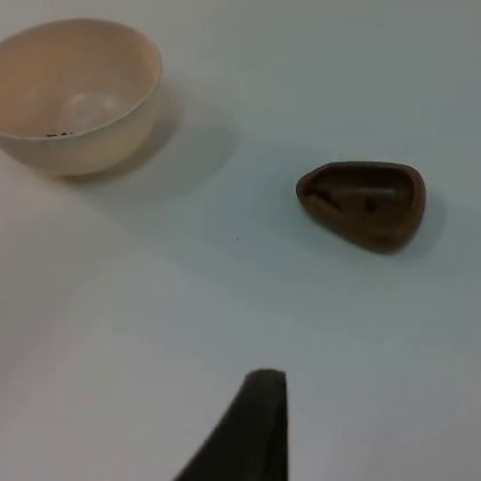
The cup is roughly 8.8 centimeters across.
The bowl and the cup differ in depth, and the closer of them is the cup.
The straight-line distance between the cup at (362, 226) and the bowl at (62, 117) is 28.3 centimeters.
